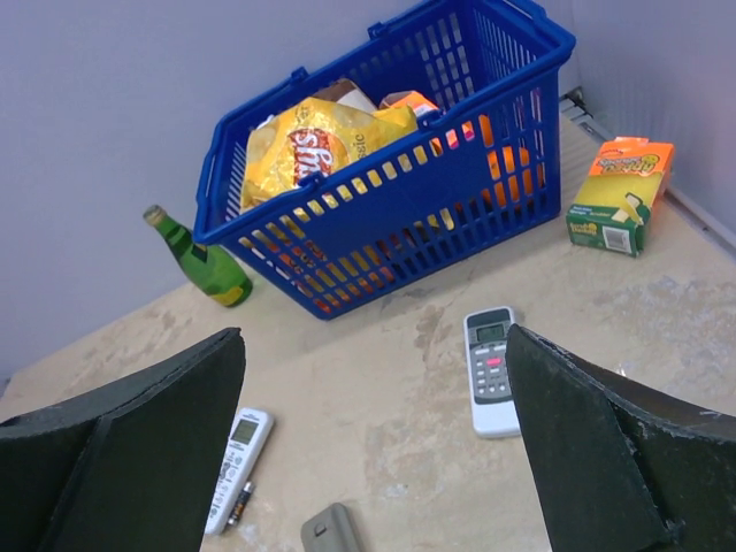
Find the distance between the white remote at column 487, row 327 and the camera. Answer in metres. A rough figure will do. 0.46
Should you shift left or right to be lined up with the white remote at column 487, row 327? right
